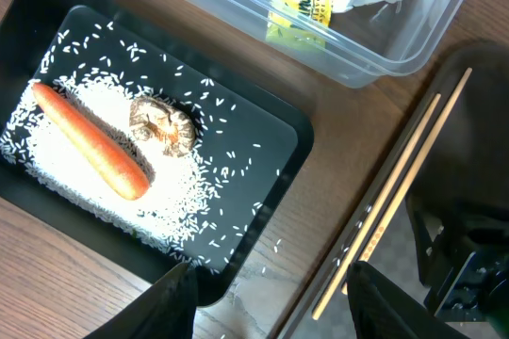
Wrist camera view: which way, up or down, to aim the gripper at the black tray seen at (32, 23)?
Answer: Up
how far to the orange carrot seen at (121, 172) from the fingertips
Use metres.
Answer: 0.213m
camera to the black tray seen at (32, 23) distance pls
Use metres.
Answer: 0.267m
